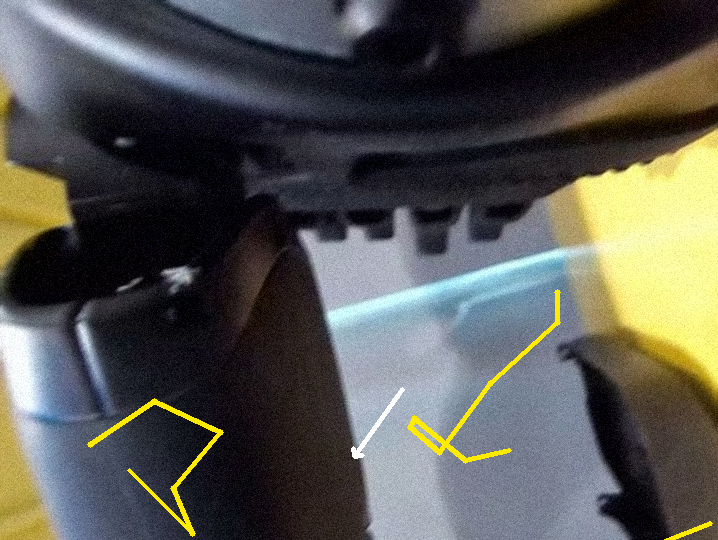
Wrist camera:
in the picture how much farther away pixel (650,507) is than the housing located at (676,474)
2.8 centimetres.
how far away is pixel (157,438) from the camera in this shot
5.9 centimetres.
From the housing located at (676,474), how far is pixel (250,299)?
11.5 centimetres.
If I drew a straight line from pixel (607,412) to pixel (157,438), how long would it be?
15.4 centimetres.
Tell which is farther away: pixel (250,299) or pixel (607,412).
Pixel (607,412).
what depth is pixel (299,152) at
6.6 centimetres.
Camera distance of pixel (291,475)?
7.0 centimetres.
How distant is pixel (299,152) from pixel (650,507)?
15.5 centimetres.
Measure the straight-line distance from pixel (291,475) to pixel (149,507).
2.1 centimetres.
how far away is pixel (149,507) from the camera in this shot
6.0 centimetres.
